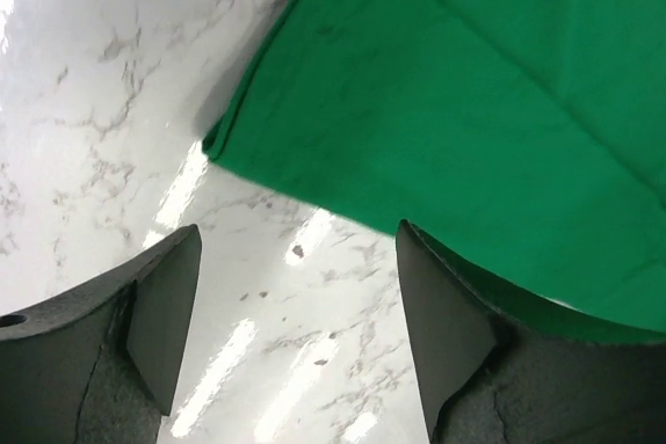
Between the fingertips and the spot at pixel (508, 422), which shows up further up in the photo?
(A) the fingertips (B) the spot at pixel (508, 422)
A
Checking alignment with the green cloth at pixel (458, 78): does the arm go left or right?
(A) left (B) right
B
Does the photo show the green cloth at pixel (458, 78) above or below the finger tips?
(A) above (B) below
A
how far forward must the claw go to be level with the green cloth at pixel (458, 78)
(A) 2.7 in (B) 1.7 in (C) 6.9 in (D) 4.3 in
D
